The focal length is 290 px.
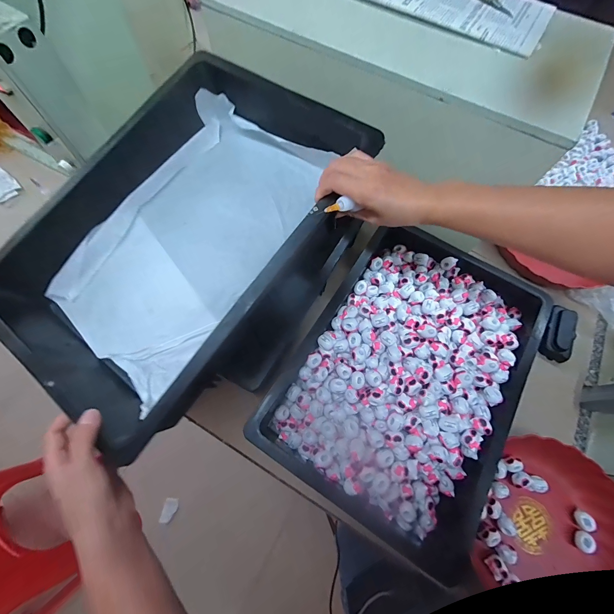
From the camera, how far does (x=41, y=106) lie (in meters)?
0.468

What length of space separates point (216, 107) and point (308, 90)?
0.506ft

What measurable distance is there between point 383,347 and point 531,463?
299mm

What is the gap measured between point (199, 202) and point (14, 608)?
4.155 feet

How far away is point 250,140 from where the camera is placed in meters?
0.454

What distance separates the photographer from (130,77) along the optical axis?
0.609 m

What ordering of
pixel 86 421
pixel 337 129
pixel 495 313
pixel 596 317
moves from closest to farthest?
1. pixel 86 421
2. pixel 337 129
3. pixel 495 313
4. pixel 596 317

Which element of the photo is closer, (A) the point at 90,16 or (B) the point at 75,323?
(B) the point at 75,323

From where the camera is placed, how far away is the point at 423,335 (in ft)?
1.467

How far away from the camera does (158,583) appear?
0.268 meters

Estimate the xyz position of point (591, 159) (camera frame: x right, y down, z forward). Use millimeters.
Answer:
(682, -353, 698)

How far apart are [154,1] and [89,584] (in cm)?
108.1

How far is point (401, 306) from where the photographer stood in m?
0.473

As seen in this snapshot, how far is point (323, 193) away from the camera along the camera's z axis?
1.028ft

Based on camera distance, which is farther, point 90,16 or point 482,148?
point 90,16

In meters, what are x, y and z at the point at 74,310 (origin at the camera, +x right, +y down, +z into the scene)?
(-0.337, 0.005, 0.423)

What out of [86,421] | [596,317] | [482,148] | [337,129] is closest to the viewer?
[86,421]

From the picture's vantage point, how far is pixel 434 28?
0.433m

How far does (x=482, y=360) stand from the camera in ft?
1.470

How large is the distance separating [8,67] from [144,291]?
37.3 cm

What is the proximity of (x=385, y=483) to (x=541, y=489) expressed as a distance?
0.859 ft

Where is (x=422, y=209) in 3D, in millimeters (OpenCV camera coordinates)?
(117, -98, 293)

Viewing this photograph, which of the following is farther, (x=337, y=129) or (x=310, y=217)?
(x=337, y=129)
